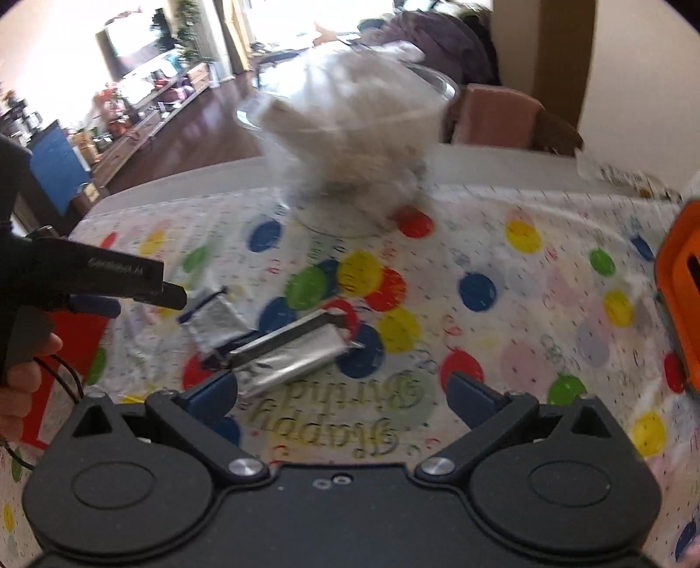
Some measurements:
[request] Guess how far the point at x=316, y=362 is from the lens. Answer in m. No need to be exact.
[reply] 0.26 m
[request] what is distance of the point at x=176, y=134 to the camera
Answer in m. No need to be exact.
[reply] 2.69 m
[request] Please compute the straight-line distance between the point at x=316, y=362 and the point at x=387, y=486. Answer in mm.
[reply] 210 mm
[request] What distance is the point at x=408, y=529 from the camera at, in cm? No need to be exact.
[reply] 4 cm
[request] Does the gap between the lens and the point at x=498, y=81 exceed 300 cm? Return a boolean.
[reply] false
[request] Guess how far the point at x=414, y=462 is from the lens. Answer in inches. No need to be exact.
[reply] 9 in
